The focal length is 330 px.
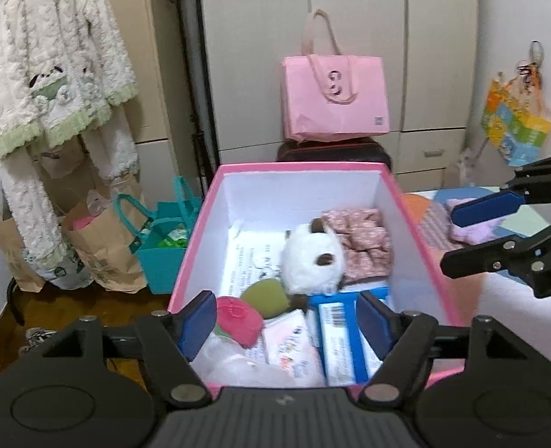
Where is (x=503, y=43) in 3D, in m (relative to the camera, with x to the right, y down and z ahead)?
(0.826, -0.656, 0.855)

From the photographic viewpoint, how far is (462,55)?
1.01 meters

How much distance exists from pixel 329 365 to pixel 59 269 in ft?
3.55

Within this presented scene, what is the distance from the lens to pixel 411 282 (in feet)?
0.94

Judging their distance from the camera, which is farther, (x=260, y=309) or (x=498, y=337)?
(x=260, y=309)

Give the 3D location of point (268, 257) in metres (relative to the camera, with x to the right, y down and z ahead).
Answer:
(-0.009, 0.042, 0.416)

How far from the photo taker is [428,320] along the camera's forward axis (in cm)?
9.4

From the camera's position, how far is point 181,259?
928 mm

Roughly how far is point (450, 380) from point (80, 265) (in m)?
1.21

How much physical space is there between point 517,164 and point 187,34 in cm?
122.3

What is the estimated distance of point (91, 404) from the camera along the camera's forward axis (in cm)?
5.0

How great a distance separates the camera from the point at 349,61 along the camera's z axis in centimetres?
91.4

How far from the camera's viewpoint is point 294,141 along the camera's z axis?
3.540ft

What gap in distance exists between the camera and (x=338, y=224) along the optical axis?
405 millimetres

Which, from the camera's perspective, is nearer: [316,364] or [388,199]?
[316,364]

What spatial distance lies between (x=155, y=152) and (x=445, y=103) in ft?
3.74

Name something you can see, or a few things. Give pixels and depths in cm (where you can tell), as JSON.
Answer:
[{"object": "pink box", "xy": [412, 230], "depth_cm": 29.1}, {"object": "hanging cardigan", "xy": [44, 79], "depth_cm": 58.2}, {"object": "pink floral cloth", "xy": [361, 236], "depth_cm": 37.1}, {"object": "fuzzy pink plush", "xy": [237, 321], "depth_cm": 28.3}, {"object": "purple plush", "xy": [471, 230]}, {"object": "olive-green soft ball", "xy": [268, 296], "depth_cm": 32.9}]

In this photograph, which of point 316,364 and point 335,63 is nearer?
point 316,364
